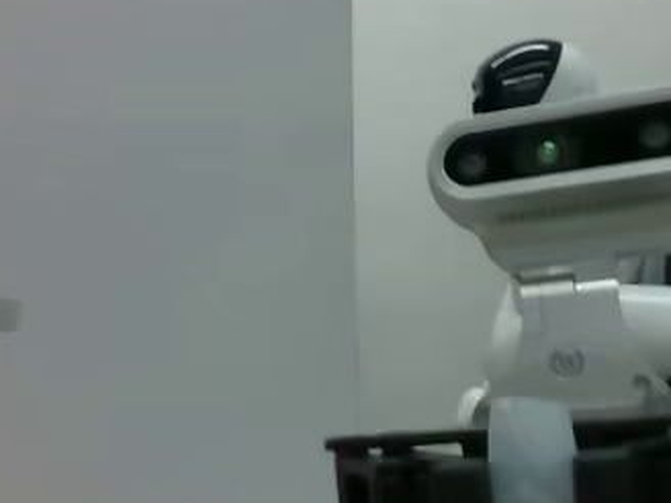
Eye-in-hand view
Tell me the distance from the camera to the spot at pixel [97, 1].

approx. 2.3 ft

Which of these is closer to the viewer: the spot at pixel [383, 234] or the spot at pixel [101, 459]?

the spot at pixel [101, 459]

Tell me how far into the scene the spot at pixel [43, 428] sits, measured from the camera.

approx. 2.2 ft

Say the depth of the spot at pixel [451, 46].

approx. 9.1 ft

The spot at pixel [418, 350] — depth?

approx. 8.1 ft

